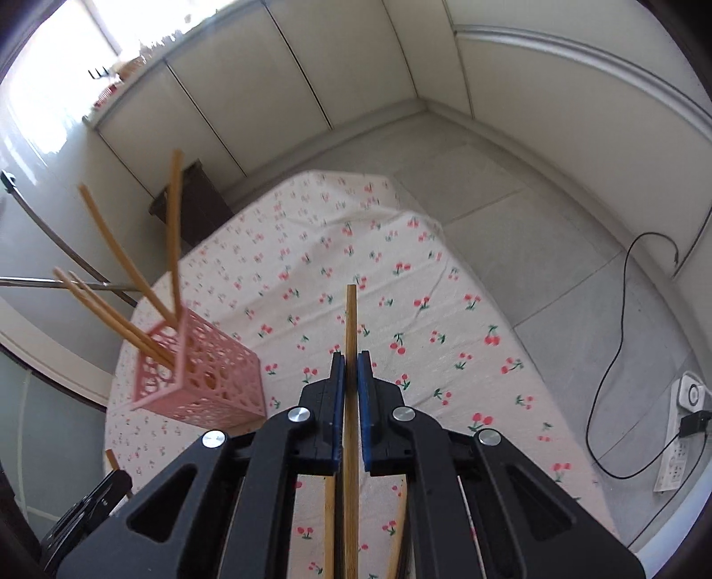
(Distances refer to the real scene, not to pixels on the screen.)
* **Distance (the spot at pixel (155, 152), the spot at pixel (430, 217)):** 41.8 inches
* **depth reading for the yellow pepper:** Yellow pepper not found
* **the pink holder vs the spot at pixel (568, 199) closest:** The pink holder
* **3D dist the spot at pixel (566, 165) to the spot at pixel (317, 420):** 27.7 inches
